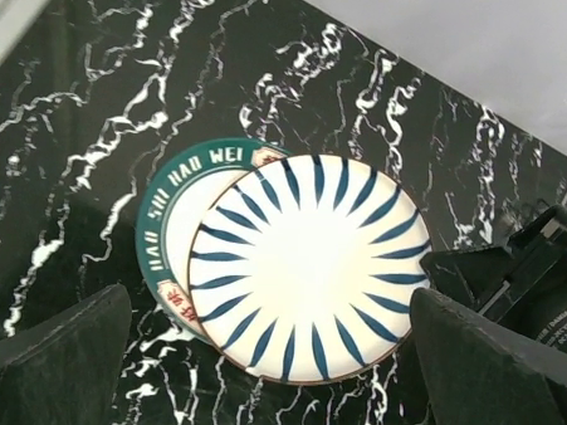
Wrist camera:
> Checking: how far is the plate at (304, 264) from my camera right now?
About 371 mm from the camera.
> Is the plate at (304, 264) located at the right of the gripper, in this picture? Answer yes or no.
Yes.
